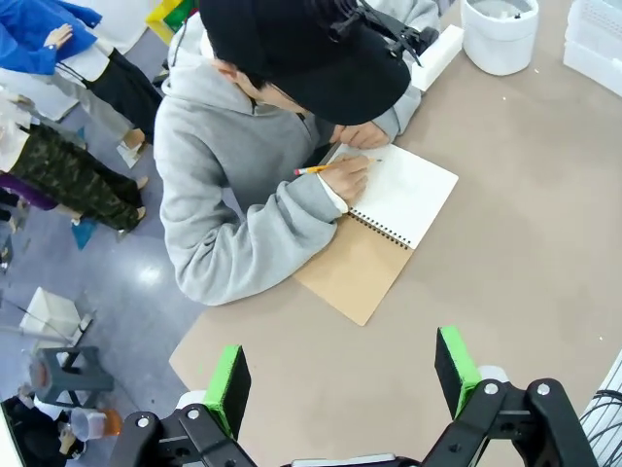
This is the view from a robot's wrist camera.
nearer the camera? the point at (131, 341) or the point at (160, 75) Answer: point at (131, 341)
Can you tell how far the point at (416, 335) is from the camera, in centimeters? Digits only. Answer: 47.8
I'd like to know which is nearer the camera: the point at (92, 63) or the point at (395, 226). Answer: point at (395, 226)
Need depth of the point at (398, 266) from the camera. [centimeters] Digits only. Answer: 51.3
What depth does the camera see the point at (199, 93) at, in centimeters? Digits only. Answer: 48.5
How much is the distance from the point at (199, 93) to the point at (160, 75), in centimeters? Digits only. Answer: 227.6
